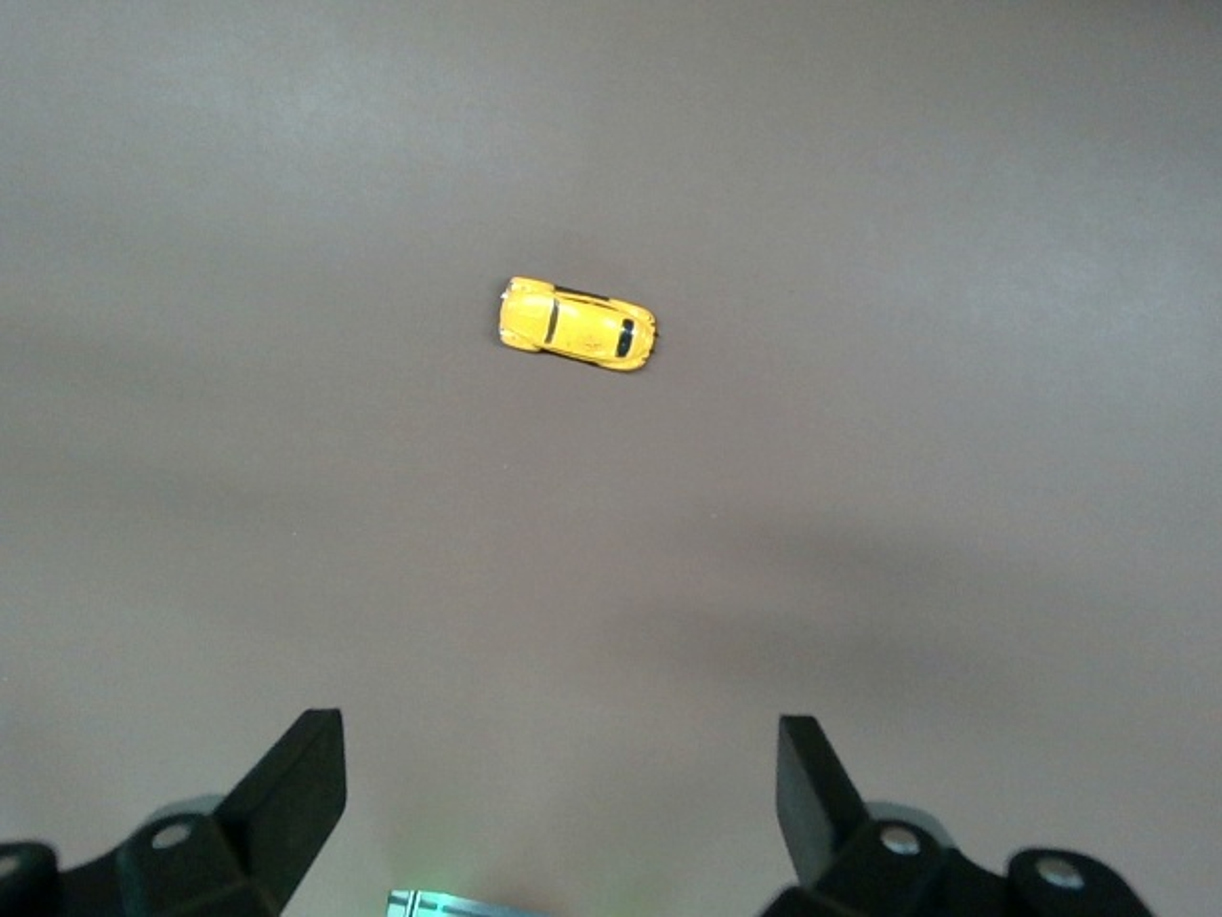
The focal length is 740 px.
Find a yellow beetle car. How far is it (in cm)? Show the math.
Location: (604, 333)
Opposite edges: (502, 309), (653, 341)
Size in the image = √((653 - 502)² + (341 - 309)²) = 154 px
Actual size ≈ 10.4 cm
Depth = focal length × actual size / size in the image = 740 × 10.4 / 154 = 50.0 cm
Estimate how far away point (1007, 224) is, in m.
0.508
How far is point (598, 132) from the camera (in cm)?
49.6
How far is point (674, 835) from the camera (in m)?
0.611
